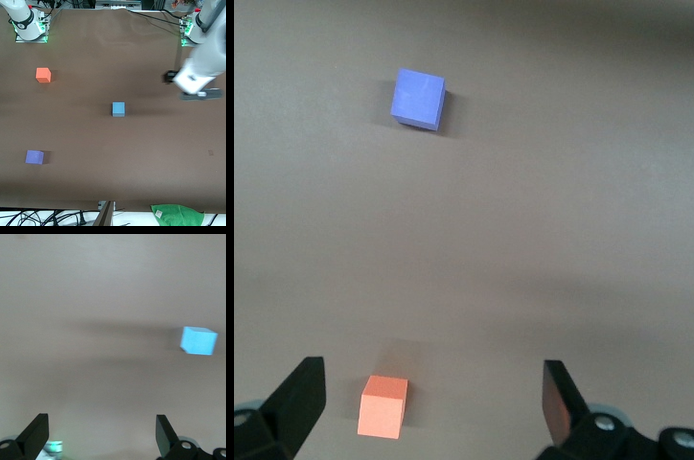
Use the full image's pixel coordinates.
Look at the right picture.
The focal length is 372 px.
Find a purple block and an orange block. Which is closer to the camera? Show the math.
Purple block: at (417, 98), depth: about 47.8 cm
Orange block: at (383, 405), depth: about 53.3 cm
Depths: 47.8 < 53.3
Closer: purple block
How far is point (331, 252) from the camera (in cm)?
56.0
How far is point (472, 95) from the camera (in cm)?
53.6
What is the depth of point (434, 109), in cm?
48.1
